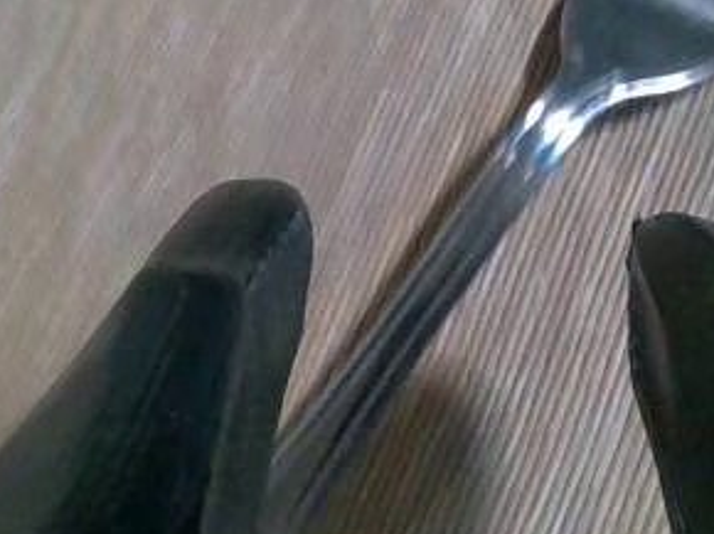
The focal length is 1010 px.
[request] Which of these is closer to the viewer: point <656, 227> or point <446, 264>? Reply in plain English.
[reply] From the camera's viewpoint, the closer of point <656, 227> and point <446, 264> is point <656, 227>.
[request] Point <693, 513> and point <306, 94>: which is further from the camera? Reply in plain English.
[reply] Depth comparison of point <693, 513> and point <306, 94>: the farther is point <306, 94>.
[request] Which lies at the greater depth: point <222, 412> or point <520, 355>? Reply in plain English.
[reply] For point <222, 412> versus point <520, 355>, the deeper object is point <520, 355>.
